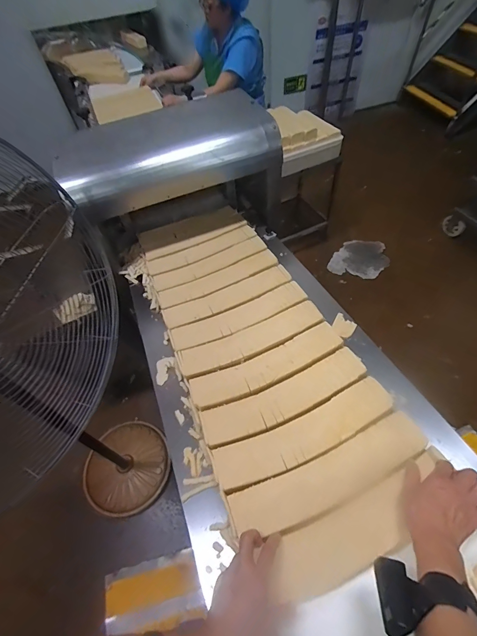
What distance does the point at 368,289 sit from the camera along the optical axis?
2.16 m

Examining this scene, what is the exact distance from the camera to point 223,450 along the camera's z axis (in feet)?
2.04

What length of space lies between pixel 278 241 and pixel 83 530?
124.1 cm

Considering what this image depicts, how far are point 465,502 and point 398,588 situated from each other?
0.18 m

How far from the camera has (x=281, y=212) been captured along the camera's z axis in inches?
90.25

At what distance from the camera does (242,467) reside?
0.59 metres

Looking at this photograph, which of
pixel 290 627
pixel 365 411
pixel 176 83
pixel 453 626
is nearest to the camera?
pixel 453 626

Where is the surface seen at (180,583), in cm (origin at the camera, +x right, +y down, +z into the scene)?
(-21.4, 98.5, 117.7)

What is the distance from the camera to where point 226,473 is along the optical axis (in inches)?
23.21

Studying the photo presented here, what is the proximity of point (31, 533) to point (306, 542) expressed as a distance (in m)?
1.02

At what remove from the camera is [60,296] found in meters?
1.78

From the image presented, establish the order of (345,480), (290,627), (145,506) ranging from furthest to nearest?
(145,506), (345,480), (290,627)

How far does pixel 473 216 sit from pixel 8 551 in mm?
3093

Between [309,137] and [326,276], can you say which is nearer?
[309,137]

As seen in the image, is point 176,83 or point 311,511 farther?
point 176,83

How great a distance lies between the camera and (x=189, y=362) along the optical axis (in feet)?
2.53

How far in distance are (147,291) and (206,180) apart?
0.41m

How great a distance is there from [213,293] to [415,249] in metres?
2.15

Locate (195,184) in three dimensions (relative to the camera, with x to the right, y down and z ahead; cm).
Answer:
(-13.6, -42.6, 100.9)

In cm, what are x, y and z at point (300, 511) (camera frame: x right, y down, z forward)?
(10.5, 32.5, 53.2)

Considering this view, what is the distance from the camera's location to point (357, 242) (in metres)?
2.28

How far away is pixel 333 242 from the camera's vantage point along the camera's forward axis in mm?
2449

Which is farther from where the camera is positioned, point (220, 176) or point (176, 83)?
point (176, 83)
